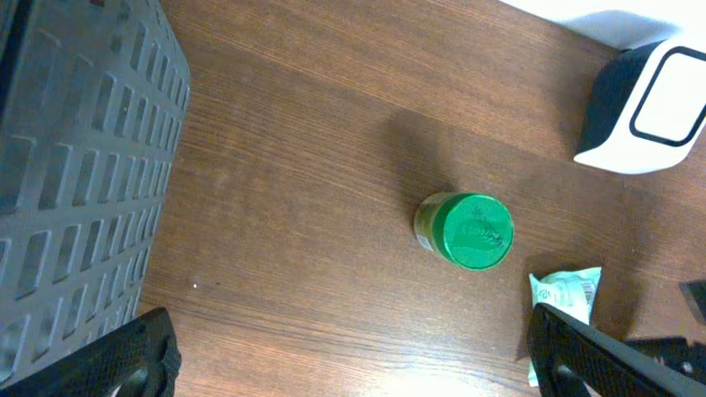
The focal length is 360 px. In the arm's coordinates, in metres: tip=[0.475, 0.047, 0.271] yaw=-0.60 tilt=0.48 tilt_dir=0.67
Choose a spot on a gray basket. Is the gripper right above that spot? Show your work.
Gray basket: at (96, 77)
Going straight down, the gripper lands at: (312, 232)
Offset right in the picture: about -0.105 m
Offset up in the picture: about 0.088 m
Picture right, in the arm's axes = (cos(yaw), sin(yaw)) = (cos(-0.60), sin(-0.60)) = (0.825, -0.565)
Picture up, in the arm's axes = (-sin(yaw), cos(yaw)) = (0.565, 0.825)
Move = offset right * picture right + offset up * picture up = -0.105 * (0.825, -0.565) + 0.088 * (0.565, 0.825) = (-0.037, 0.132) m
New position = tip + move = (0.475, 0.047) + (-0.037, 0.132) = (0.438, 0.179) m
Length of the move = sqrt((-0.037)^2 + 0.132^2) = 0.137 m
Lined up (within 0.02 m)? 0.137 >= 0.02, so no
